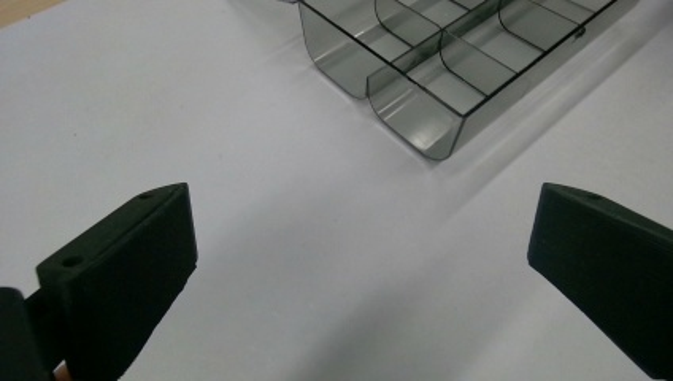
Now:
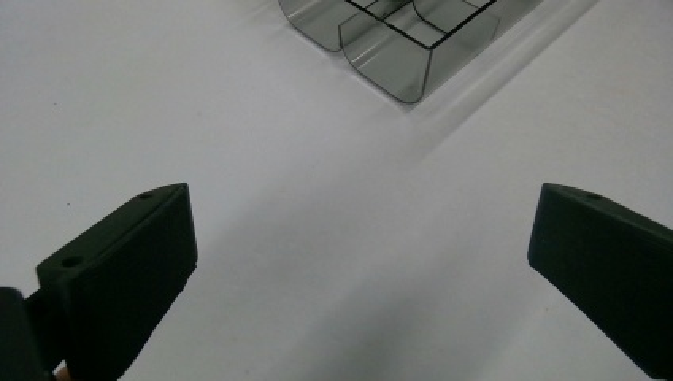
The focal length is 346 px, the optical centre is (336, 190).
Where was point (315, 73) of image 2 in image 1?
[338, 120]
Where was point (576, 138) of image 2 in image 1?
hidden
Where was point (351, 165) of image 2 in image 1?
[373, 222]
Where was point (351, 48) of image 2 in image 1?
[376, 97]
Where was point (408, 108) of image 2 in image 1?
[433, 164]
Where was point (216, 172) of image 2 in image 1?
[235, 219]
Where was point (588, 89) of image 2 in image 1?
[616, 155]
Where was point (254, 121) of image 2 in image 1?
[276, 167]
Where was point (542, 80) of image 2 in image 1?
[569, 142]
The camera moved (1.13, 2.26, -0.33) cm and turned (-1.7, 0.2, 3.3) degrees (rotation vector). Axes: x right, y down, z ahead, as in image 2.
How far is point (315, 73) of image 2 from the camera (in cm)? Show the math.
Same point in image 1: (338, 120)
Lens distortion: small
With the camera's turn undone = (338, 120) rotated by (1.7, -0.2, -3.3) degrees = (332, 109)
Disparity in y = 109 - 73 = 36 px
Pixels from centre = 109 - 190 = -81 px
Depth = (focal length * move down - pixels from centre * move ahead) / disparity = (346 * 2.26 - (-81) * (-0.33)) / 36 = (781.96 - 26.73) / 36 = 755.23 / 36 = 21.0 cm
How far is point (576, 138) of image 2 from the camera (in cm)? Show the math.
Same point in image 1: hidden, so can't triangulate
Estimated depth: about 17.4 cm
